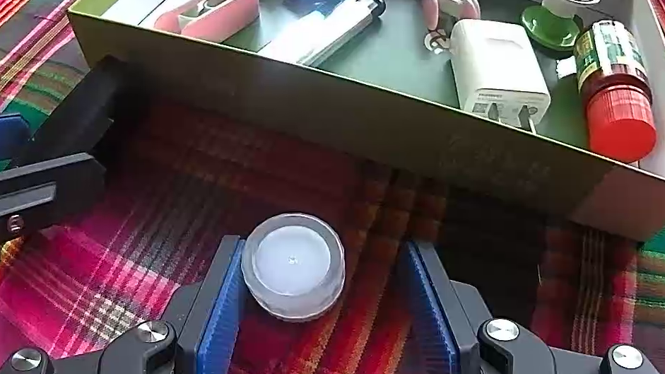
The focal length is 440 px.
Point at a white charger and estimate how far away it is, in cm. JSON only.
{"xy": [498, 75], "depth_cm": 14.4}
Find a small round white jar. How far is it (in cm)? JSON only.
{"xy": [295, 266], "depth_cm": 11.0}
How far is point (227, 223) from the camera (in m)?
0.135
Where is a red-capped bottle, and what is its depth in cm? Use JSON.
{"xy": [615, 89], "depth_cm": 13.3}
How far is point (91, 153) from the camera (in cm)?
13.5
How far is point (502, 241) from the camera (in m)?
0.129
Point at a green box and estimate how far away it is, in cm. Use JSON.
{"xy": [325, 103], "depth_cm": 13.3}
